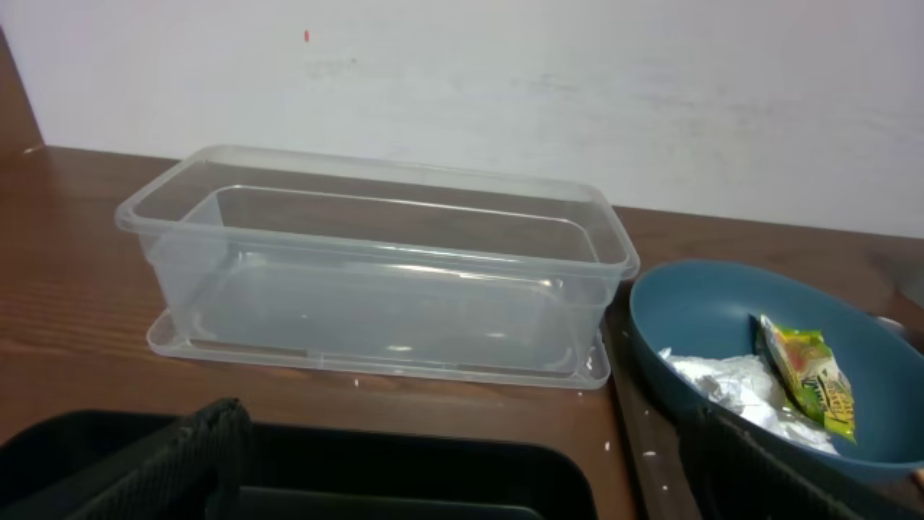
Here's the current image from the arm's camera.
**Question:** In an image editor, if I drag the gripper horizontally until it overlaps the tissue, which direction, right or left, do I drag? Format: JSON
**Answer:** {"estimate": "right"}

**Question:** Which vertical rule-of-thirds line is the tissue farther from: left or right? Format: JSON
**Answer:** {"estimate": "left"}

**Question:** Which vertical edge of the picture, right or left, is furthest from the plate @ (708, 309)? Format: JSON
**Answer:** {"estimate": "left"}

